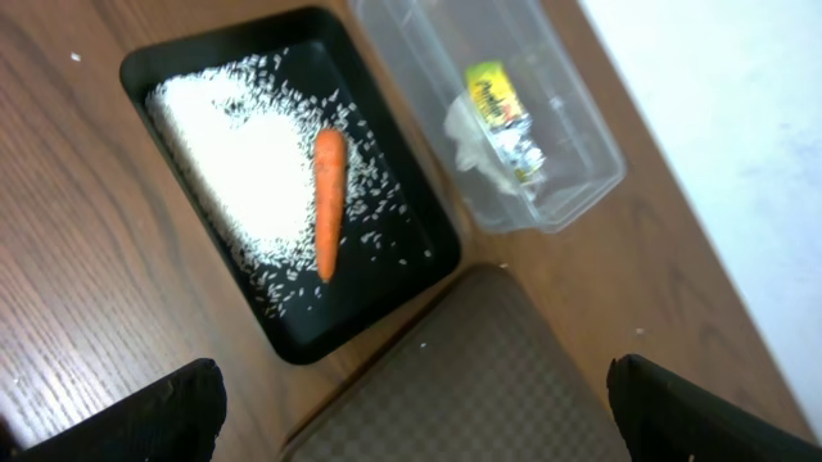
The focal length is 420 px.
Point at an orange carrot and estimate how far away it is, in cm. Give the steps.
Location: (329, 199)
Edge pixels: (330, 128), (330, 280)
Apparent size = 280 - 128 = 152 px
Real size ~ 13.1 cm
Depth = focal length * real size / apparent size = 420 * 13.1 / 152 = 36.2 cm
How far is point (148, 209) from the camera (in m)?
0.323
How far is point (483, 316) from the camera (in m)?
0.426
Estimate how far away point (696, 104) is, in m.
0.522
